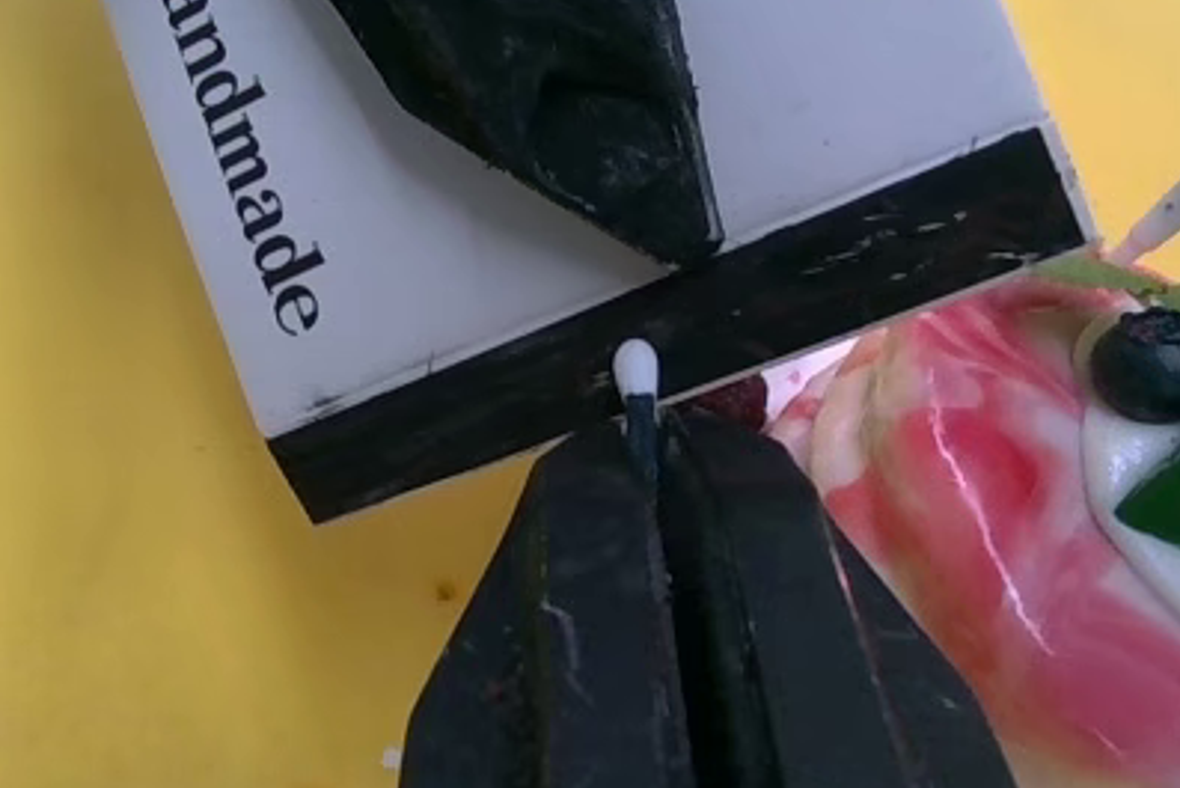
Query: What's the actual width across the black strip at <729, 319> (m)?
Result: 0.011 metres
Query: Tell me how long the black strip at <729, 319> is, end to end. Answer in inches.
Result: 3.4 inches
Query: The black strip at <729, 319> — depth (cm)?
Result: 11.5 centimetres
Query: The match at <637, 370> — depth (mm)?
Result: 112 millimetres
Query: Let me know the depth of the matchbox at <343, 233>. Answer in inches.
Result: 4.8 inches
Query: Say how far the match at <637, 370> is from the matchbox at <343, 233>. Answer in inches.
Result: 1.4 inches
